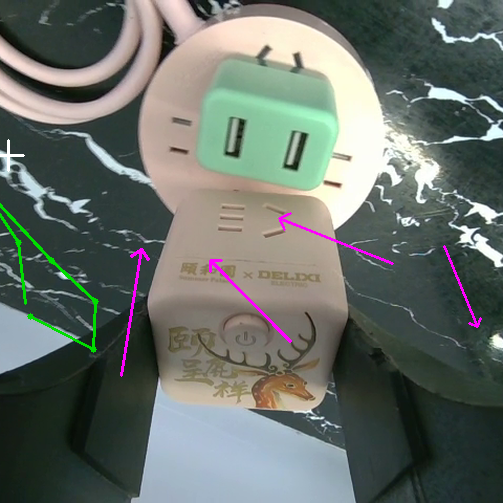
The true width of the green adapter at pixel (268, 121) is 4.0 cm.
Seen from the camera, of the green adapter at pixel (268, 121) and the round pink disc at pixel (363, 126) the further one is the round pink disc.
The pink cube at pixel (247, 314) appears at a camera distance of 11.1 cm.
